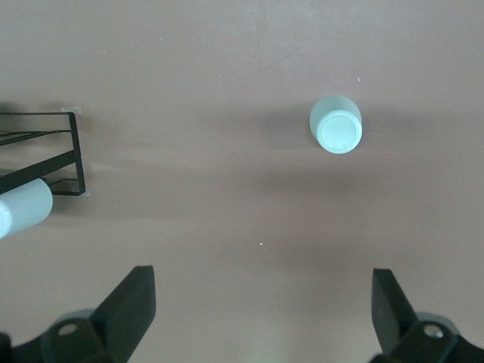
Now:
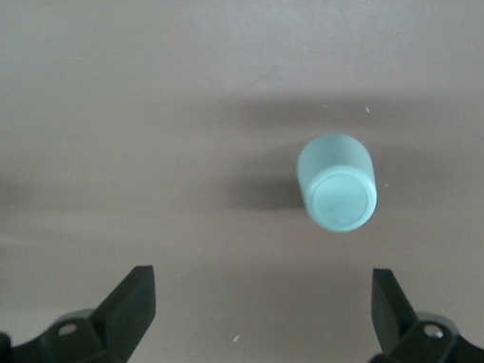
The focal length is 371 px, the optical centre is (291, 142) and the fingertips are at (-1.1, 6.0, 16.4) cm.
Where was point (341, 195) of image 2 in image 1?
[339, 129]
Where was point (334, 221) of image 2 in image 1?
[334, 145]
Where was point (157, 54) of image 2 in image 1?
[217, 37]
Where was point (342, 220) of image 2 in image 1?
[339, 145]
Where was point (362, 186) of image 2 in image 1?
[353, 124]
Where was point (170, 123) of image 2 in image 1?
[223, 85]
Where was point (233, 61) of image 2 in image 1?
[268, 43]
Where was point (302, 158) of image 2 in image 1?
[313, 110]
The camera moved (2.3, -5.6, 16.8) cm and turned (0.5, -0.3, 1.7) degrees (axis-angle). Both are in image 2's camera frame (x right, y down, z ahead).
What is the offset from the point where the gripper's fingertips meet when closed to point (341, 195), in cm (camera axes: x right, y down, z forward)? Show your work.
Same point in image 1: (339, 129)
Lens distortion: small
Without the rotation = (339, 129) rotated by (-0.5, 0.3, -1.7) degrees = (341, 131)
Shift in y = 131 - 195 = -64 px
Pixels from centre = 131 - 142 = -11 px
Depth = (focal length * move down - pixels from centre * move ahead) / shift = (371 * (-5.6) - (-11) * 16.8) / (-64) = (-2077.6 - (-184.8)) / (-64) = -1892.8 / (-64) = 29.6 cm
Right of the camera = (x - centre x) * depth / focal length = (341 - 291) * 29.6 / 371 = 4.0 cm
Down from the camera = (y - centre y) * depth / focal length = (195 - 142) * 29.6 / 371 = 4.2 cm
From the fingertips = (right, down, depth) - fingertips = (4.0, 4.2, 29.6) - (-1.1, 6.0, 16.4) = (5.1, -1.8, 13.2) cm
Is that point where the fingertips would close? no
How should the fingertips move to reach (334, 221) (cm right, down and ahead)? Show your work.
Same point in image 1: (334, 145)
Lens distortion: small
Without the rotation = (334, 145) rotated by (-0.5, 0.3, -1.7) degrees = (336, 147)
Shift in y = 147 - 221 = -74 px
Pixels from centre = 147 - 142 = 5 px
Depth = (focal length * move down - pixels from centre * move ahead) / shift = (371 * (-5.6) - 5 * 16.8) / (-74) = (-2077.6 - 84) / (-74) = -2161.6 / (-74) = 29.2 cm
Right of the camera = (x - centre x) * depth / focal length = (334 - 291) * 29.2 / 371 = 3.4 cm
Down from the camera = (y - centre y) * depth / focal length = (221 - 142) * 29.2 / 371 = 6.2 cm
From the fingertips = (right, down, depth) - fingertips = (3.4, 6.2, 29.2) - (-1.1, 6.0, 16.4) = (4.5, 0.2, 12.8) cm
Is that point where the fingertips would close? no
